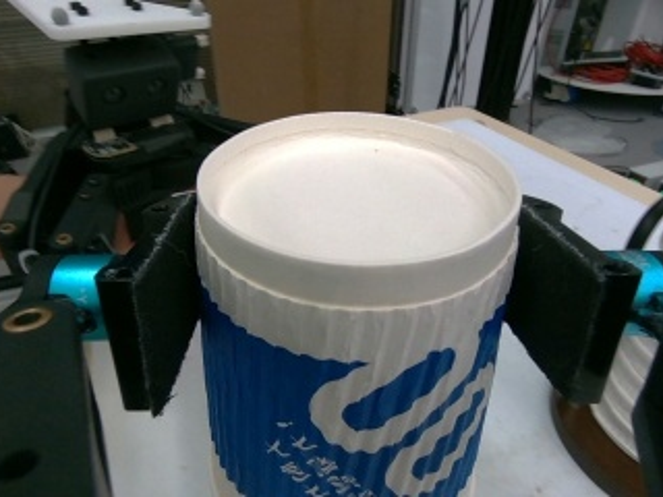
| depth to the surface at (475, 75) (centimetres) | 152 |
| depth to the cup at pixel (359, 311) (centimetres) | 7 |
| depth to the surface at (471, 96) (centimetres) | 154 |
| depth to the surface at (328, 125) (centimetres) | 11 |
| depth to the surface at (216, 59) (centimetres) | 177 |
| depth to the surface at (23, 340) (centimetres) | 6 |
